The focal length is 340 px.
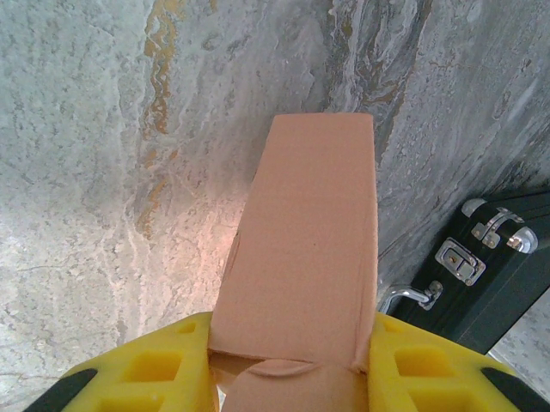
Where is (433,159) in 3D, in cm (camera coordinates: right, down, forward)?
(11.1, -3.4, 24.2)

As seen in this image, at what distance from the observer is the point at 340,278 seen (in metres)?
0.087

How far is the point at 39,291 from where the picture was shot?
148 millimetres

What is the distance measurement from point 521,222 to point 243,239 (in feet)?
0.888

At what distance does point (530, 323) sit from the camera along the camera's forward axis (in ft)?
2.245

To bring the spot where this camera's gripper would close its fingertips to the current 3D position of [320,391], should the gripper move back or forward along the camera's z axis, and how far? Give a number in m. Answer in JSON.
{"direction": "back", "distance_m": 0.021}

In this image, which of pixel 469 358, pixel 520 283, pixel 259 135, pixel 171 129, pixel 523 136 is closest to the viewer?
pixel 469 358

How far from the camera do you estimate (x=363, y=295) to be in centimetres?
8.4

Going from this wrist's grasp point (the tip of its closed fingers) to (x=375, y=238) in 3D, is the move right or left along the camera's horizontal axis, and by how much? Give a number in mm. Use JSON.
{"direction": "right", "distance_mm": 26}

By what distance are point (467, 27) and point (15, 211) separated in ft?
0.761

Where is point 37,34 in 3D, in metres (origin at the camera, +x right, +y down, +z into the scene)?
(-0.072, -0.051, 0.099)

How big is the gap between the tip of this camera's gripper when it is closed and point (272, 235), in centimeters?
2.7

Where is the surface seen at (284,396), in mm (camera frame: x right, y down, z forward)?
(1, 41, 72)

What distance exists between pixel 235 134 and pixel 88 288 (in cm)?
10.3

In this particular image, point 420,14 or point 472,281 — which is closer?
point 420,14

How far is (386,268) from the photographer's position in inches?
12.22

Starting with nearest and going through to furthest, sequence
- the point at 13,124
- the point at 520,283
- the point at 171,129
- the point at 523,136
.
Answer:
the point at 13,124
the point at 171,129
the point at 523,136
the point at 520,283

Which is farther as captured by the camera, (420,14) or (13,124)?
(420,14)

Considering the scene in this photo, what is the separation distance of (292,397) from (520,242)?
26.7 cm

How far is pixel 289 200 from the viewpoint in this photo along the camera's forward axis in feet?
0.345

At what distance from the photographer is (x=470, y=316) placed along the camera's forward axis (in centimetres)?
30.7

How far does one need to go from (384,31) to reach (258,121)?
74mm

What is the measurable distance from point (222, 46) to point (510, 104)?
0.232m

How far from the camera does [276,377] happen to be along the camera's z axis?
0.246 ft

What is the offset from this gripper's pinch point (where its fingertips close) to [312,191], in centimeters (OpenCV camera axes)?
(0.9, -4.0, 1.3)

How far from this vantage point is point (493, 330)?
398 mm

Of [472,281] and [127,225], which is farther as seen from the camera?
[472,281]
